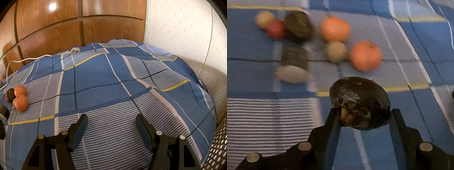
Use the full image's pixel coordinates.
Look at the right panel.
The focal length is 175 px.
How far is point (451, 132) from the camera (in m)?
0.21
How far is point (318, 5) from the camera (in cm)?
28.5
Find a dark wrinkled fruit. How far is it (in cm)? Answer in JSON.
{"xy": [360, 106], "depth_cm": 10.6}
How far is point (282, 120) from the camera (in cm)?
15.3
